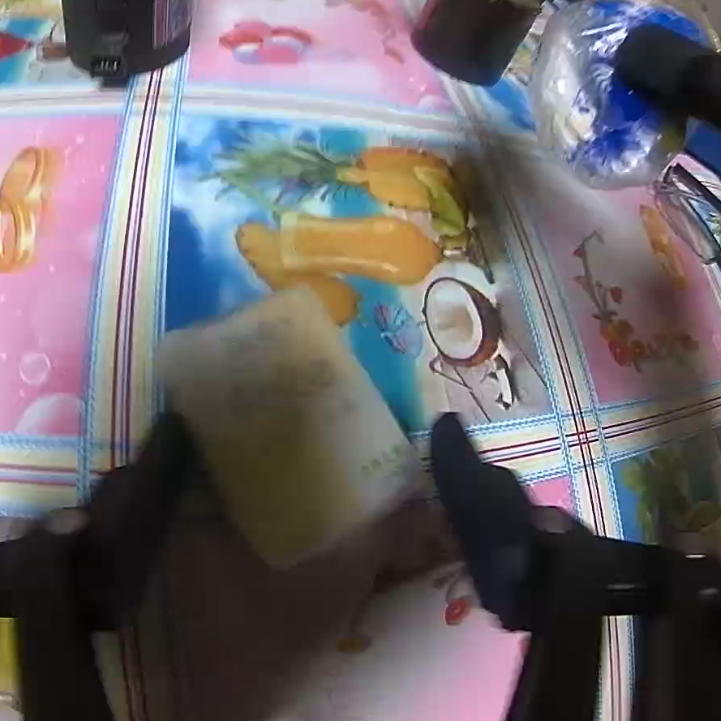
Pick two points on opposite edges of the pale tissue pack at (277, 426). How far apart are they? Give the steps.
Actual span ≈ 4.9 cm
Endpoints: (208, 471), (365, 371)
Apparent span = √((365 − 208)² + (471 − 371)²) = 186 px
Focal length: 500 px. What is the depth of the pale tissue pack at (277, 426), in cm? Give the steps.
Depth = focal length × actual span ÷ apparent span = 500 × 4.9 ÷ 186 = 13.2 cm
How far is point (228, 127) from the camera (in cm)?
18.9
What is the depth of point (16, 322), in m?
0.132
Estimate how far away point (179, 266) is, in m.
0.155
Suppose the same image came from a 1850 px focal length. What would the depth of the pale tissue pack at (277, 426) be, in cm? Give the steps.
Depth = focal length × actual span ÷ apparent span = 1850 × 4.9 ÷ 186 = 48.7 cm
